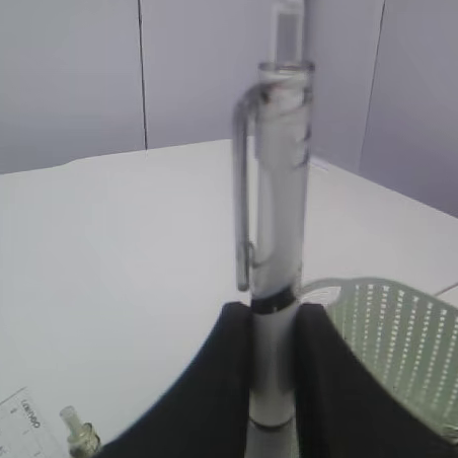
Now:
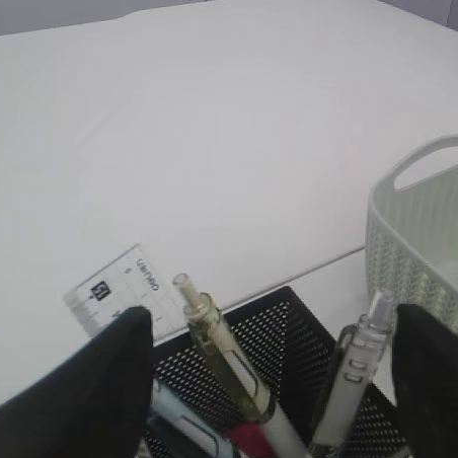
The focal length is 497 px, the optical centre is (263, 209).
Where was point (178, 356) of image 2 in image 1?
out of view
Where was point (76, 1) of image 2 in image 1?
[20, 151]
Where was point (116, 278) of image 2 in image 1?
[1, 417]
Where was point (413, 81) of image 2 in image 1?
[320, 222]
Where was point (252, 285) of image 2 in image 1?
hidden
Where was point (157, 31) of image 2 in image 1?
[94, 178]
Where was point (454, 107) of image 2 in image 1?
[353, 245]
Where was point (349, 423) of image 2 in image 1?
out of view
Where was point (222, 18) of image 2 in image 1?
[156, 166]
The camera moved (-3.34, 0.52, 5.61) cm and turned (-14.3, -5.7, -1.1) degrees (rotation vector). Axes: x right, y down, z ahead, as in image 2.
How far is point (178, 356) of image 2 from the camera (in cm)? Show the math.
In image 1: out of view, so can't triangulate
Estimated depth ~ 17.0 cm
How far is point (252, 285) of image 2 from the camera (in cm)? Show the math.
In image 1: hidden, so can't triangulate
Estimated depth ~ 33.7 cm
